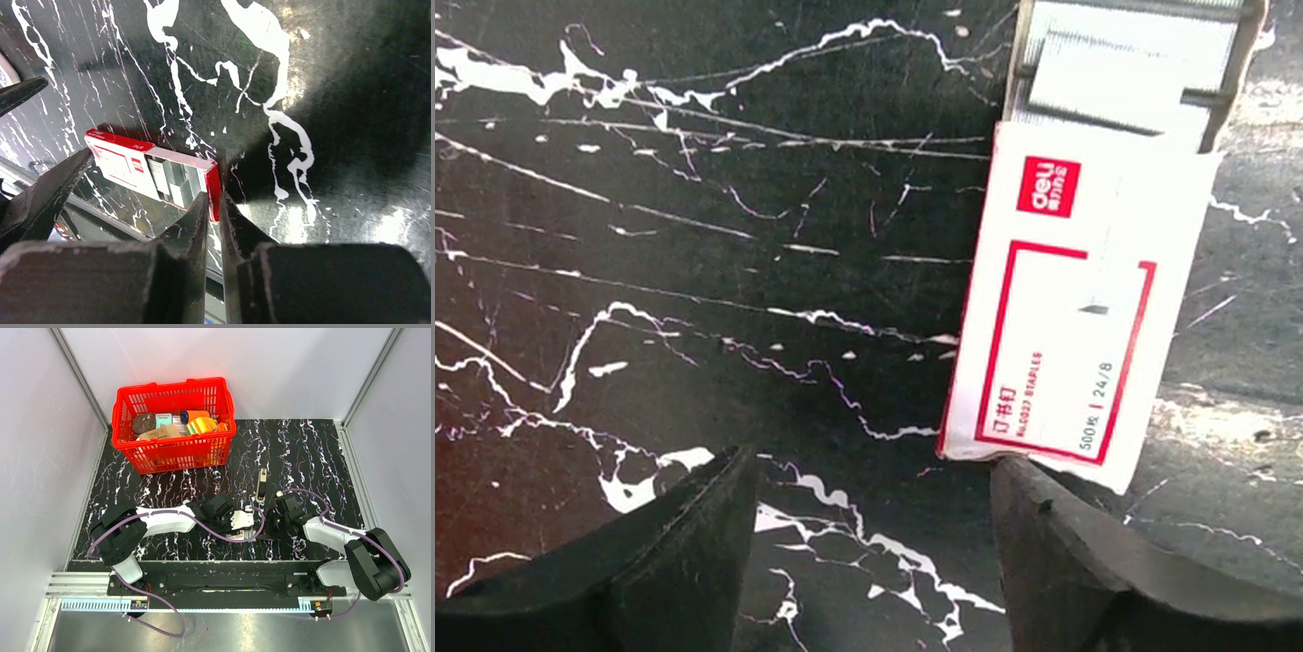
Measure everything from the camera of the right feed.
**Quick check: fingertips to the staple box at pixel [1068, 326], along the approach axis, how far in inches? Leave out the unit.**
0.4

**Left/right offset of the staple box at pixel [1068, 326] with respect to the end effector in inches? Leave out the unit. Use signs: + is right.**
1.5

